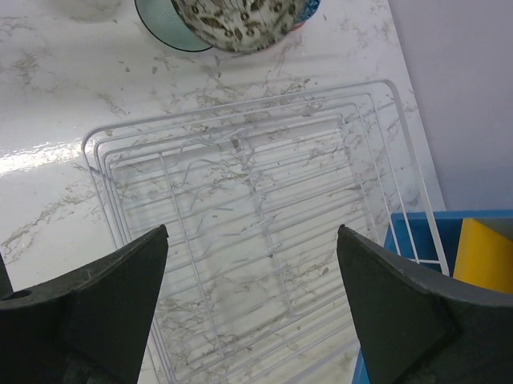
Determine the axial distance between the fingertips and the patterned bowl seen at [236, 26]. Use cm. Roughly is fine. Leave out the unit.
23
gripper to the patterned bowl seen at [236, 26]: go left or go right?
left
Q: how far are the fingertips from the dish rack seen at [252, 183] (cm)? Roughly is fine. Leave out the unit.
31
